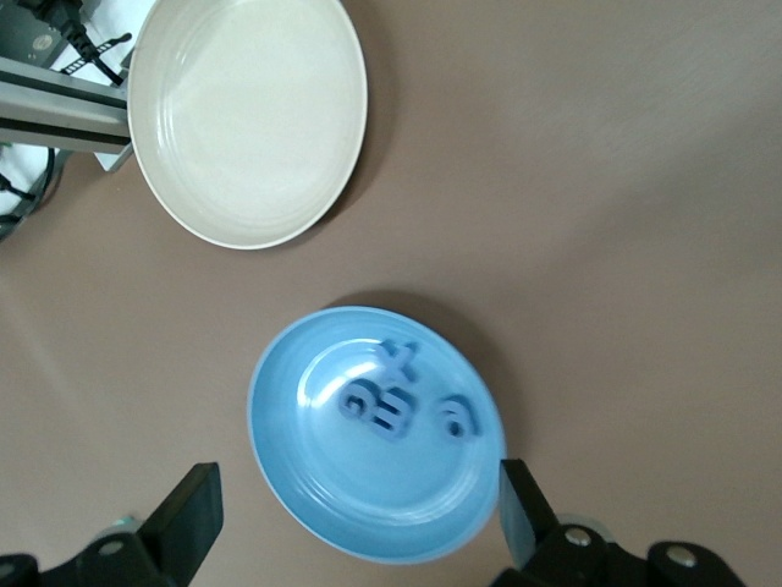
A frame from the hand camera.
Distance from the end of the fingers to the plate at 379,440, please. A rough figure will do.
About 0.18 meters
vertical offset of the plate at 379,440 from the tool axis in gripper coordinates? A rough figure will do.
Down 0.06 meters
